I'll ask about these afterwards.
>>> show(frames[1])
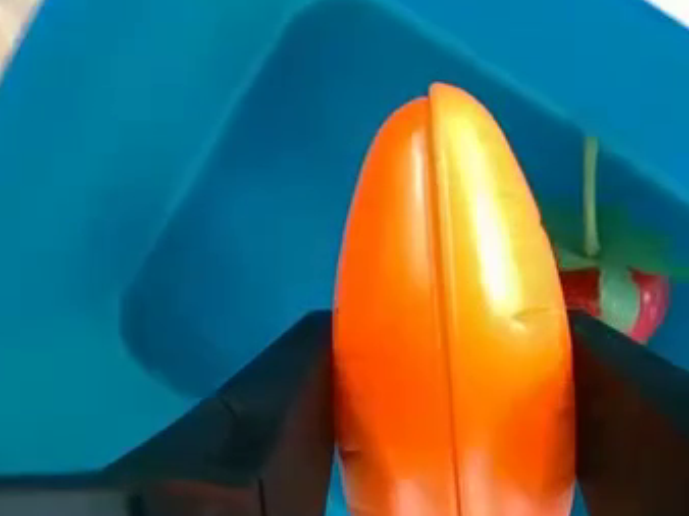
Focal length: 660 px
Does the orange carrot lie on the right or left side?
right
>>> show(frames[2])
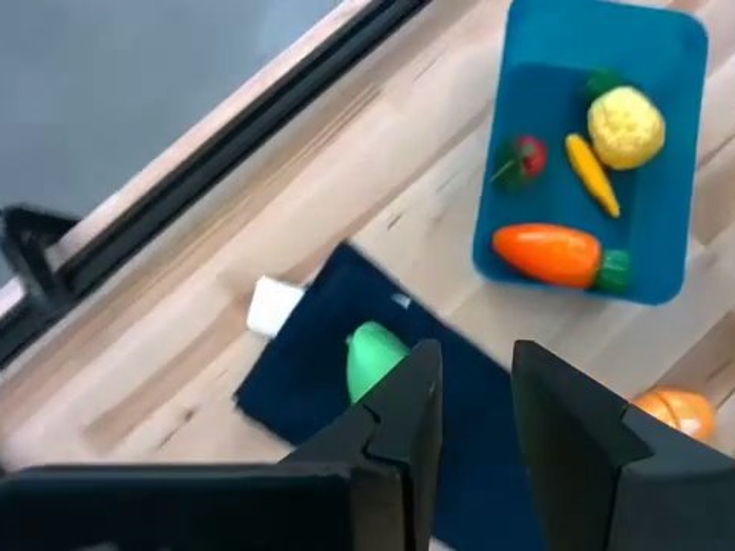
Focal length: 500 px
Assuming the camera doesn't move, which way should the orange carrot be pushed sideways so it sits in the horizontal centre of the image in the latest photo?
left
